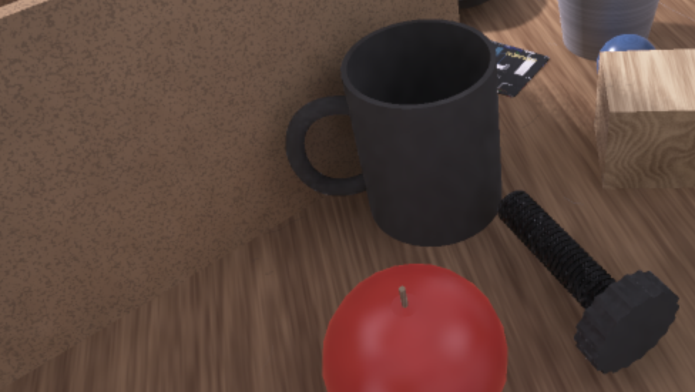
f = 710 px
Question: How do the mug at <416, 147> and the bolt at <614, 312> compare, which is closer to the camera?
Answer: The bolt.

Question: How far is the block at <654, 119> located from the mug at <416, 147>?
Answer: 130 mm.

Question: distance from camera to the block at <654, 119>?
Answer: 354 mm.

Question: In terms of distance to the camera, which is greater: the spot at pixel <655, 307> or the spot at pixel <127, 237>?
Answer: The spot at pixel <127, 237>.

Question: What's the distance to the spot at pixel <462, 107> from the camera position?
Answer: 326 mm.

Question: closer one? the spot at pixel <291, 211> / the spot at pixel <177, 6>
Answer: The spot at pixel <177, 6>.

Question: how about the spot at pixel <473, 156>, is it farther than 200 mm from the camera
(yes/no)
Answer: Yes.

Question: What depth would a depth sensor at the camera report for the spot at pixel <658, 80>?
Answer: 368 mm.

